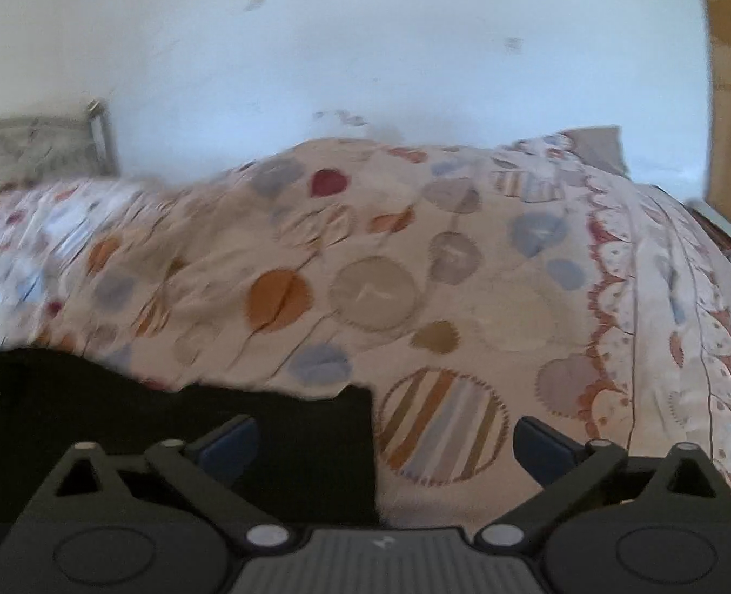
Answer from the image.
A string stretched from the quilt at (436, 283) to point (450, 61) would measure ninety-six centimetres.
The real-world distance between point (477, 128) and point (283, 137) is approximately sixty-four centimetres.
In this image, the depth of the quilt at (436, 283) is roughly thirty-three centimetres.
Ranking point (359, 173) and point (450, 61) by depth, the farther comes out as point (450, 61).
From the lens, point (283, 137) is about one hundred twenty-seven centimetres away.
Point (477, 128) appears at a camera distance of one hundred seven centimetres.
